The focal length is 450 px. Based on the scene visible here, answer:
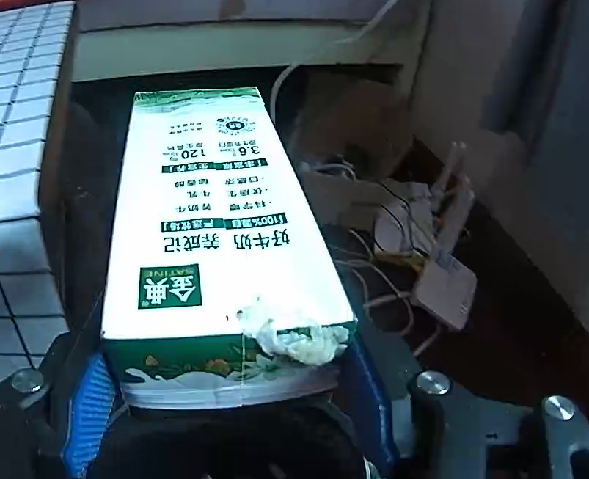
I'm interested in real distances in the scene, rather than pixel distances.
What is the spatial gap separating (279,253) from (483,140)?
0.884 metres

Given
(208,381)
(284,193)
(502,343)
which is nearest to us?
(208,381)

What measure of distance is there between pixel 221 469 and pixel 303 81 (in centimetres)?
83.0

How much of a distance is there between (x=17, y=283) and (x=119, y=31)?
24.13 inches

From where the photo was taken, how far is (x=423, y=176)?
1.049m

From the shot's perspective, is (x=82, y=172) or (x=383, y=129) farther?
(x=383, y=129)

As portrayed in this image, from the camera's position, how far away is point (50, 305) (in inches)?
10.32

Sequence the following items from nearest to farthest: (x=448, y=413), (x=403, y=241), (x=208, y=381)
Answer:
(x=448, y=413) → (x=208, y=381) → (x=403, y=241)

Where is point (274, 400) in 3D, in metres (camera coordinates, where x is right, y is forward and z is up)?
(-0.004, 0.104, -0.039)

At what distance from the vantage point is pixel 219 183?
0.124 m

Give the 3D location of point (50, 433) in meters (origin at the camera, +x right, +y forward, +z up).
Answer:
(-0.040, 0.065, -0.036)

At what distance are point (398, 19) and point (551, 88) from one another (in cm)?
47.0

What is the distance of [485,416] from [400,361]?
0.022 metres

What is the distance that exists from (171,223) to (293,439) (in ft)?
1.259

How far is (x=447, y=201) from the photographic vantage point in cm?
96.8

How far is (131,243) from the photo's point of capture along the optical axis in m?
0.103

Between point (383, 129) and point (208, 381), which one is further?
point (383, 129)

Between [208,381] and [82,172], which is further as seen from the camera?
[82,172]

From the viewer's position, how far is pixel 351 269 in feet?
2.719

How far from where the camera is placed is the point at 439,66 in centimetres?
93.3

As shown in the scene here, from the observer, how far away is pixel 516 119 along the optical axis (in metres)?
0.606

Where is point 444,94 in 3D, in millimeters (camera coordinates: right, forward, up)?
(349, 944, 313)

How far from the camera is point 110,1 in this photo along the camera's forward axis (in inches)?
25.10
